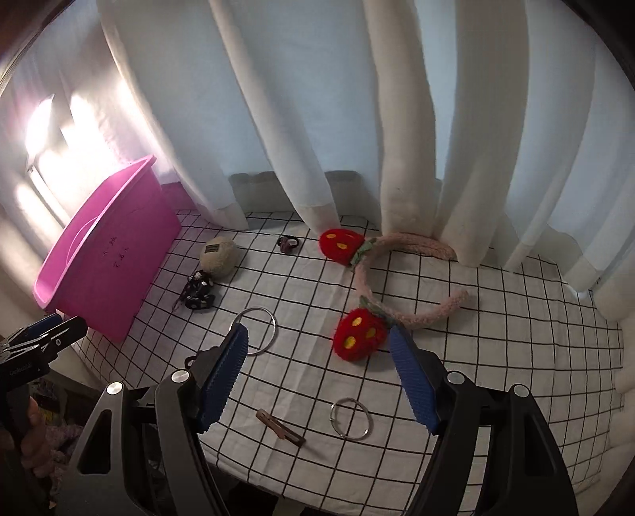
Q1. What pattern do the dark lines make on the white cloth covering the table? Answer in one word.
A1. Grid

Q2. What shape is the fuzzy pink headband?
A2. A curved C shape

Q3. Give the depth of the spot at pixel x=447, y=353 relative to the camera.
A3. ~26.4 cm.

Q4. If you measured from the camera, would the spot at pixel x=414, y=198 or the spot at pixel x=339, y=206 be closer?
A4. The spot at pixel x=414, y=198.

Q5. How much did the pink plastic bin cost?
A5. The photo can't tell us what the bin cost.

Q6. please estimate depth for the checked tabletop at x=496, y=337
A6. ~25.6 cm.

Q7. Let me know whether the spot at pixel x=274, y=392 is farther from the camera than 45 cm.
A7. No.

